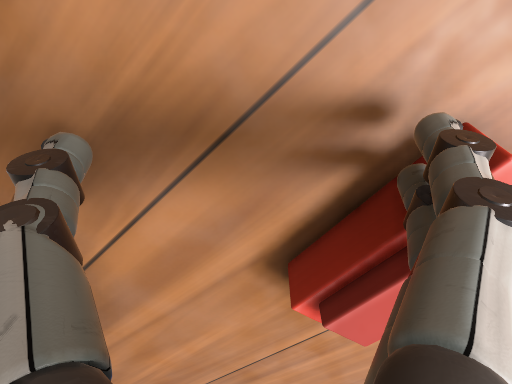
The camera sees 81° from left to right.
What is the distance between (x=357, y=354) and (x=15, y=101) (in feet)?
1.026

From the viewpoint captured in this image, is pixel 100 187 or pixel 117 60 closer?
pixel 117 60

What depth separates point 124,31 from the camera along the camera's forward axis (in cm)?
12.3

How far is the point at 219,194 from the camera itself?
0.562ft

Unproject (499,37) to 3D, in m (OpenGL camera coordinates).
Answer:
(0.099, 0.063, -0.122)

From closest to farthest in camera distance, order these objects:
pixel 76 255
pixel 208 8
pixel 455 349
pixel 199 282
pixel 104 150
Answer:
pixel 455 349
pixel 76 255
pixel 208 8
pixel 104 150
pixel 199 282

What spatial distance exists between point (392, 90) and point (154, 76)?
0.106 meters

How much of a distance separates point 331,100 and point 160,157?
9.0cm

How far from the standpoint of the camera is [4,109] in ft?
0.472

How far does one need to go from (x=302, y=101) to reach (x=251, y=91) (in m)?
0.024

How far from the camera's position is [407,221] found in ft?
0.363

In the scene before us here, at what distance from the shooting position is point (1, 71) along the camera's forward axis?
0.438ft

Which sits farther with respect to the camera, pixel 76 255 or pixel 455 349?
pixel 76 255

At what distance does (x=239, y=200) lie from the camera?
17.4cm

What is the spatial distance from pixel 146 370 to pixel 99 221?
0.662 ft

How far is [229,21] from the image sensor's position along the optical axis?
12.0 cm

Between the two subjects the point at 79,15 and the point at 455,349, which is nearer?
the point at 455,349

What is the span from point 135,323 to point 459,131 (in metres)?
0.263

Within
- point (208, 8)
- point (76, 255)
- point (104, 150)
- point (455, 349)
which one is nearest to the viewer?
point (455, 349)

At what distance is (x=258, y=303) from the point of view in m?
0.233

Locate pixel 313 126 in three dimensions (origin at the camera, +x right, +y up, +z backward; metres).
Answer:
(0.028, 0.032, -0.146)

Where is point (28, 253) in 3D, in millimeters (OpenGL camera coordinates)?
(-50, -14, -67)

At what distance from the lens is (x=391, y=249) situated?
0.145 metres
